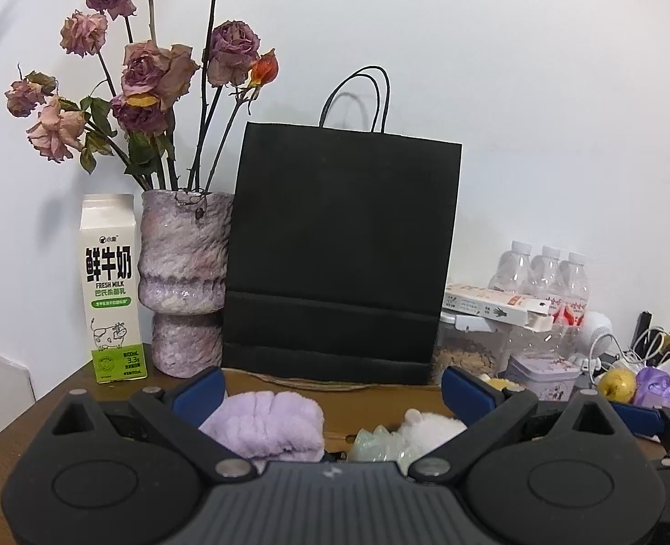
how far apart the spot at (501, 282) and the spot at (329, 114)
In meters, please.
~0.363 m.

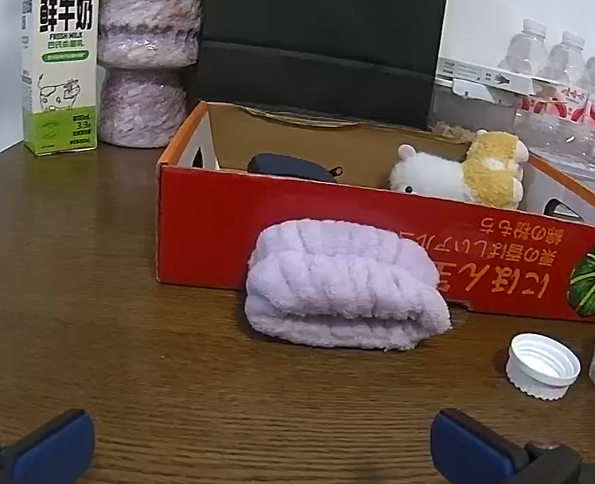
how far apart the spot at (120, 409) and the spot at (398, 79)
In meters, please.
~0.464 m.

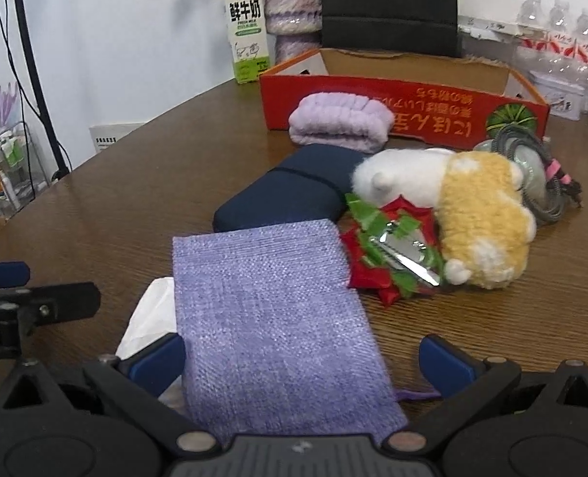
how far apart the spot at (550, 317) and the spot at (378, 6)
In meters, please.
~0.592 m.

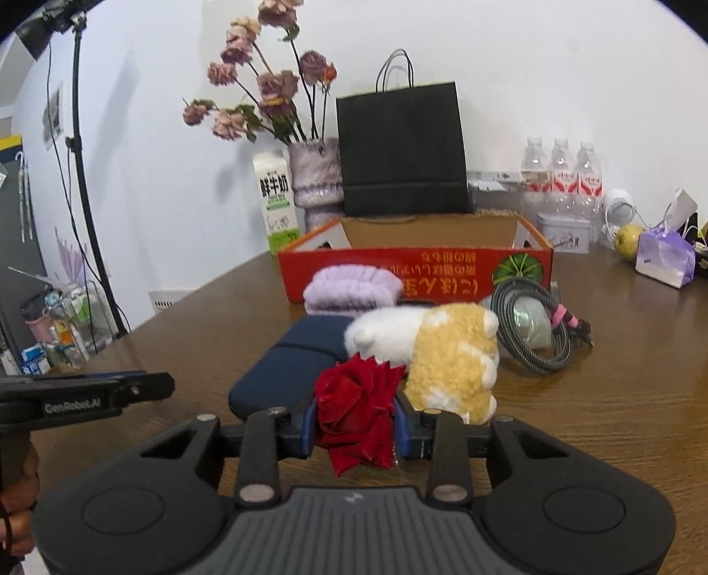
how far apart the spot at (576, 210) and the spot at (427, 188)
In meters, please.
~0.327 m.

